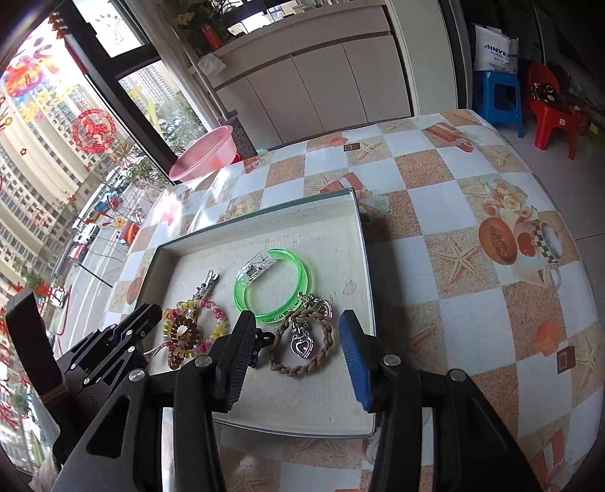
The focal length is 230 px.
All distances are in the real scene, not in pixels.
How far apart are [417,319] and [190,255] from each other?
0.299 metres

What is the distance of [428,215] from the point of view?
0.205m

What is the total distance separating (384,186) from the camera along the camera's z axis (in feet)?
0.815

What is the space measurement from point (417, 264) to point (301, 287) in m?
0.105

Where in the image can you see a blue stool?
(499, 95)

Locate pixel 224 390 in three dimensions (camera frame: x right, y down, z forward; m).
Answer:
(-0.025, 0.046, 0.069)

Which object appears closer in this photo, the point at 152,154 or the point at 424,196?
the point at 424,196

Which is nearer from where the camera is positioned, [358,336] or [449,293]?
[358,336]

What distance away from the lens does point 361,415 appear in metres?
0.137

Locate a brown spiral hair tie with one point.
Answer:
[182,335]

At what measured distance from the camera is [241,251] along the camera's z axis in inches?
10.79

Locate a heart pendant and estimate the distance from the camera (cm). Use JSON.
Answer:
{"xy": [301, 346], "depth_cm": 17.9}

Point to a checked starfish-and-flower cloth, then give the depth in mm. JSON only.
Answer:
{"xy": [473, 265], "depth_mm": 160}

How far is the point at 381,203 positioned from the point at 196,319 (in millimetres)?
244

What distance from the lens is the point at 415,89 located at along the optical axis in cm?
86.9

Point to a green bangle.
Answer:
(272,284)

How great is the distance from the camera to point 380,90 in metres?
1.020

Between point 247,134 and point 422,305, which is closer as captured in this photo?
point 422,305

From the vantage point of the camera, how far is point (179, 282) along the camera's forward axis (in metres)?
0.296

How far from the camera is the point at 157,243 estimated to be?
1.236ft

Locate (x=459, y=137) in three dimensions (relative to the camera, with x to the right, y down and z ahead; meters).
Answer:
(0.236, -0.176, 0.241)

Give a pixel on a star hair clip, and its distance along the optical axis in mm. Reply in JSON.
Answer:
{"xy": [206, 284], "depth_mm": 256}

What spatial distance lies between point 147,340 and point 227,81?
1408 millimetres
